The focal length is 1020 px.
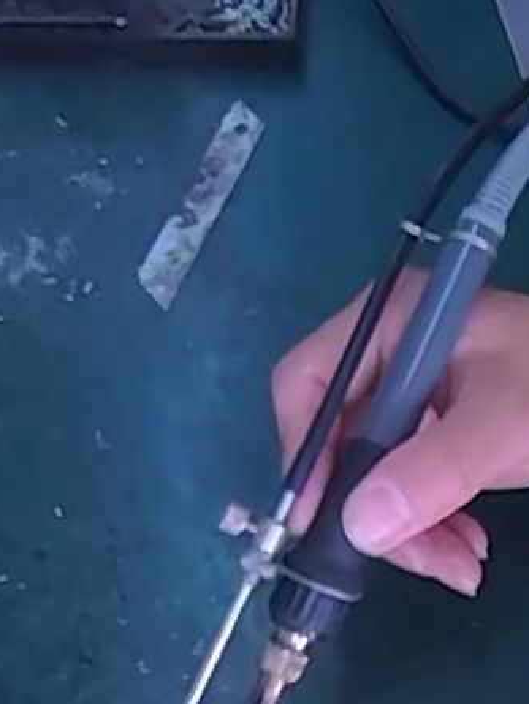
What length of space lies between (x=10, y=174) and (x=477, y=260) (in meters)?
0.24

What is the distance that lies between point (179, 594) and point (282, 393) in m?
0.10

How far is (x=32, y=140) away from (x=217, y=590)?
21.4 cm

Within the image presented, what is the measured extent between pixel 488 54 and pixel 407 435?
0.29 m

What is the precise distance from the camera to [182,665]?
0.33 meters

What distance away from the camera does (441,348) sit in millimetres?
269

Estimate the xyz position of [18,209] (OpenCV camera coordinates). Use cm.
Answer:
(-9.7, -5.6, 42.9)

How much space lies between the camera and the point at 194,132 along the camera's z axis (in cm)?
44.1

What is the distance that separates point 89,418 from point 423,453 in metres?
0.16

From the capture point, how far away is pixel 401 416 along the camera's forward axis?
0.27 metres

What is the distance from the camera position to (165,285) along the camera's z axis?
0.41 meters

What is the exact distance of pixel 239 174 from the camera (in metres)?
0.43

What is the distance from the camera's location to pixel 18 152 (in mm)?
445

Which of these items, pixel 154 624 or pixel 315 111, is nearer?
pixel 154 624

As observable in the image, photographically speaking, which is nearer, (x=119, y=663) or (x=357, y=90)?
(x=119, y=663)

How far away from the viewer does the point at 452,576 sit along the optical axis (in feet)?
0.90

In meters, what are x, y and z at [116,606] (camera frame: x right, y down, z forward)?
(-0.050, 0.086, 0.342)

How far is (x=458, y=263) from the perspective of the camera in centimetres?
26.9

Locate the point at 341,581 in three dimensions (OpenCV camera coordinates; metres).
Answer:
(0.020, 0.059, 0.256)

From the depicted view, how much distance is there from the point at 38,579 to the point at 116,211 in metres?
0.15

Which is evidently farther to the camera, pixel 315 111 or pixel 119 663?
pixel 315 111
